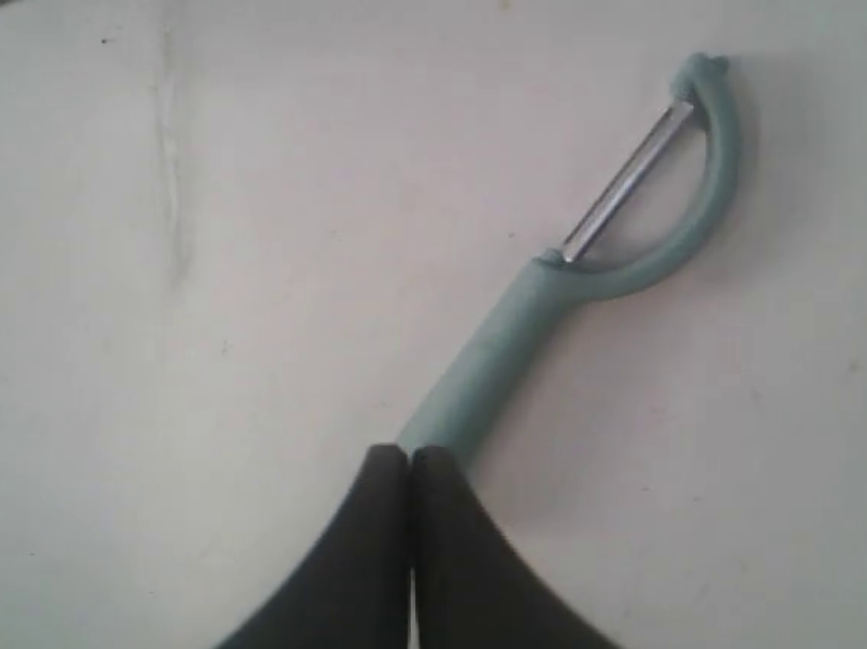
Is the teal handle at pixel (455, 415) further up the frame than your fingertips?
Yep.
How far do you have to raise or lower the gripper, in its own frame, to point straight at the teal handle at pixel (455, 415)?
Down by 0.028 meters.
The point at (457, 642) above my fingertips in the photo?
Nope.
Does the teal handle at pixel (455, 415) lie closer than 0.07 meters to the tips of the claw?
Nope.
